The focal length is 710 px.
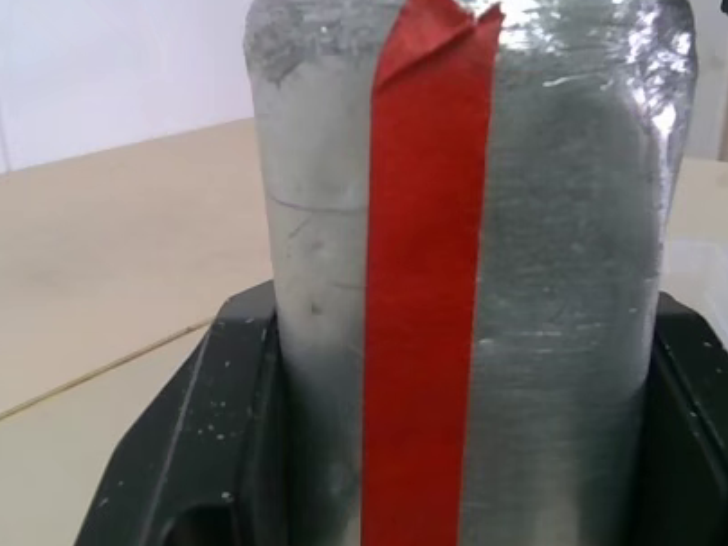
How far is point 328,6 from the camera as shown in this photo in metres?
0.061

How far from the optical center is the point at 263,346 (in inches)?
2.90

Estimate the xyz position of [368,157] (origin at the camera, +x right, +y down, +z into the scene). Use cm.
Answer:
(0.0, -1.0, 6.1)

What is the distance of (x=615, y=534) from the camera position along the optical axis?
0.075 meters

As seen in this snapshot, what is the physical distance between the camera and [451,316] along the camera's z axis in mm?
62

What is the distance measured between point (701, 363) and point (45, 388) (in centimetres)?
29.8

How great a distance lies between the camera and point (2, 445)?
27.3 centimetres

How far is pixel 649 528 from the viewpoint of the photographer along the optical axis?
0.073m

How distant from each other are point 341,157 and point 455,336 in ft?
0.060

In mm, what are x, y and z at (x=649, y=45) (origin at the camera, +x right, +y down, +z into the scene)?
(25, -20, 60)

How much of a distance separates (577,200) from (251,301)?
0.128 ft

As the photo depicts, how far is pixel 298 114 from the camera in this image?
0.063 metres

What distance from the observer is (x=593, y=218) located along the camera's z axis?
6.1cm

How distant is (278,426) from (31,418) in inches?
10.09

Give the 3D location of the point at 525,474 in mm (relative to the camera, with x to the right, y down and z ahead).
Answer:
(15, 19, 68)

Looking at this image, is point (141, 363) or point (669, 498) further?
point (141, 363)

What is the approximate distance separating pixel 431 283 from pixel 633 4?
0.096ft

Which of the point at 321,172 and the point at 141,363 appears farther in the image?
the point at 141,363

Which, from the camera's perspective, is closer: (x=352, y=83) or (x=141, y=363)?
(x=352, y=83)

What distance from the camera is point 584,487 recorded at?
7.0 centimetres
